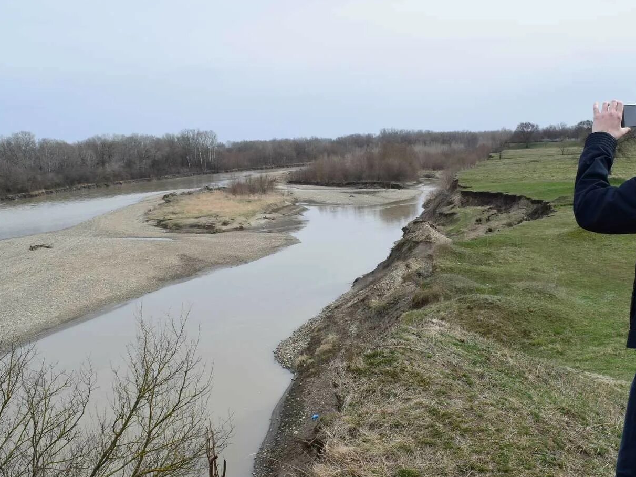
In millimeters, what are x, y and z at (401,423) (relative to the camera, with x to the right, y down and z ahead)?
(941, 2069, 6243)

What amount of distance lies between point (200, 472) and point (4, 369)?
3616 mm

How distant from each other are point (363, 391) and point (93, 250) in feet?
102

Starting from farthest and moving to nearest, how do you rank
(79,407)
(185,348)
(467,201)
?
(467,201)
(185,348)
(79,407)

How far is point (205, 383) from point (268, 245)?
2259 centimetres

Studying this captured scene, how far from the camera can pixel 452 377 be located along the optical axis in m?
7.22

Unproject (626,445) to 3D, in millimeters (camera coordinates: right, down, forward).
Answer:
(1402, 939, 2431)

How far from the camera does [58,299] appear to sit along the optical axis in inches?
988

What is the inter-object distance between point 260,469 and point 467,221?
72.2 feet

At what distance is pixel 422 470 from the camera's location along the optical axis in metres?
5.13

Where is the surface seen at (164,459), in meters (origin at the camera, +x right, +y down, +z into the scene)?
(-2.16, 3.15, 8.25)

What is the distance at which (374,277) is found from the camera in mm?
22365

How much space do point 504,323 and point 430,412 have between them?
5.00 meters

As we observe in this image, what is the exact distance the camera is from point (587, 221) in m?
2.39

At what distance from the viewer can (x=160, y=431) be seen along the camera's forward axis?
846cm

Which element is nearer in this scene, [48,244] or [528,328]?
[528,328]

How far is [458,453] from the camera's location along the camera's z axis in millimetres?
5264

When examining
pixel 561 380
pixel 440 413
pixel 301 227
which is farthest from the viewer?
pixel 301 227

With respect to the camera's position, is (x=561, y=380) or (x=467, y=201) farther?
(x=467, y=201)

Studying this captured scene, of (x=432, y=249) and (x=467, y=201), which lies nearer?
(x=432, y=249)

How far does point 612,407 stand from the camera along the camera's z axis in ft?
21.0

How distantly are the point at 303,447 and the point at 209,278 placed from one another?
20688 millimetres

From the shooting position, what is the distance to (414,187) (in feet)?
248
